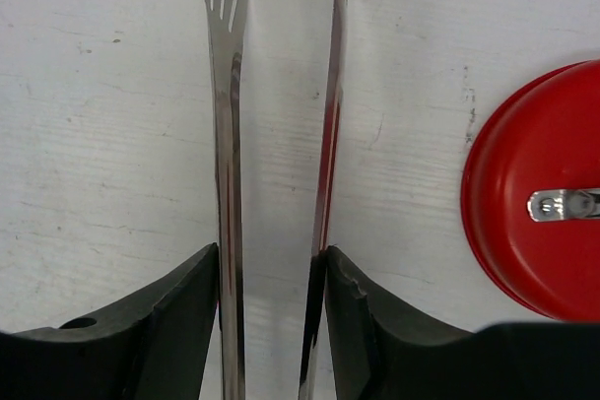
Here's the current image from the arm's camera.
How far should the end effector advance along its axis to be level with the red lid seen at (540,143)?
29 millimeters.

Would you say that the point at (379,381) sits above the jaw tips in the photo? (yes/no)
No.

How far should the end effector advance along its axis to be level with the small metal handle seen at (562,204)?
10 millimeters.

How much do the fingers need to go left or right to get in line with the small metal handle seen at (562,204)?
Right 107 millimeters.

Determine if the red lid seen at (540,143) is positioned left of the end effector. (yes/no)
No.

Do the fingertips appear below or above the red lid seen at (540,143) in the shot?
Below.

